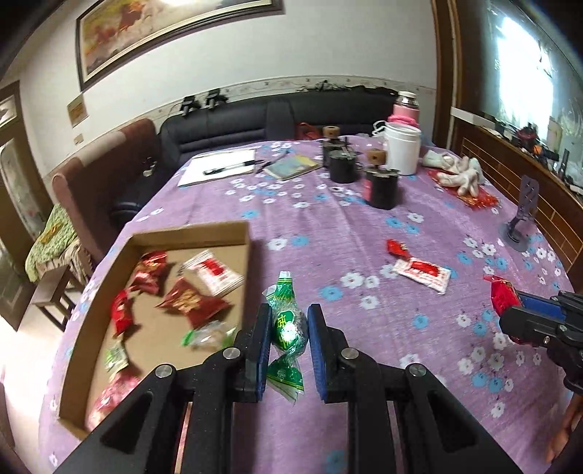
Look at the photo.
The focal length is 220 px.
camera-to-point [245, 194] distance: 417 mm
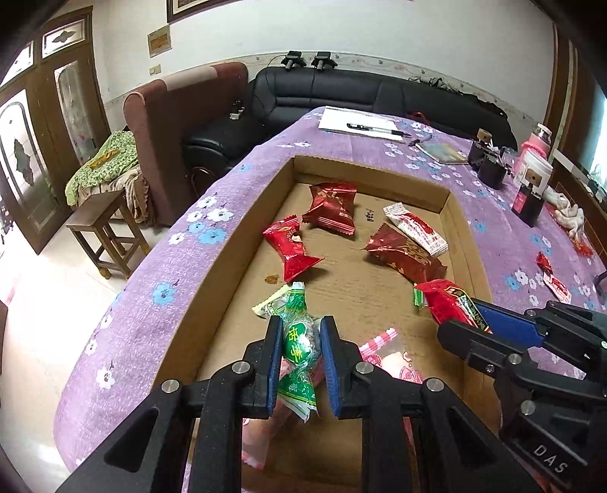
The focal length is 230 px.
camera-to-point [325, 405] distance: 125 mm
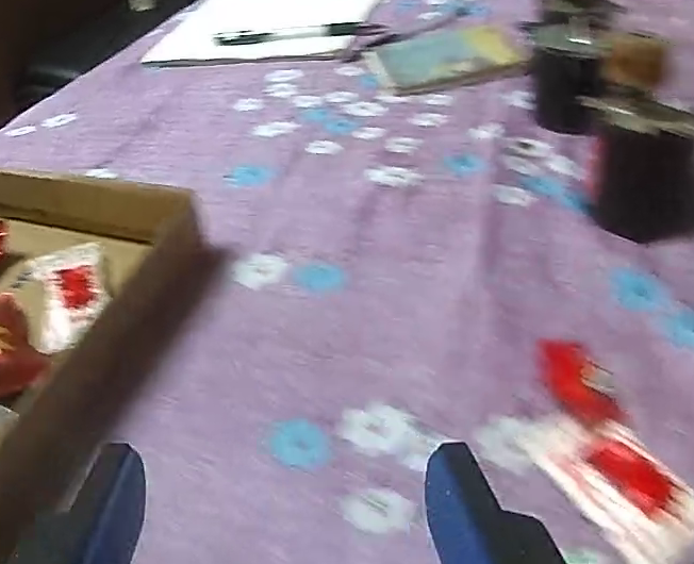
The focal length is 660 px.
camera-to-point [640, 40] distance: 268 mm
